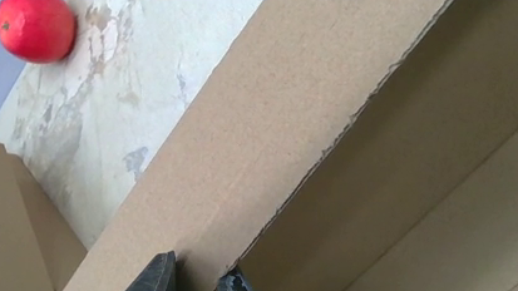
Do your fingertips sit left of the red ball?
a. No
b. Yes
a. No
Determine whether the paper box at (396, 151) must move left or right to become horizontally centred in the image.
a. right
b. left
b. left
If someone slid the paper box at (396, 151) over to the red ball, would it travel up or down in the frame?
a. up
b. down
a. up
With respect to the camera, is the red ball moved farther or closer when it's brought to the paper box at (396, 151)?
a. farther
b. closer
b. closer
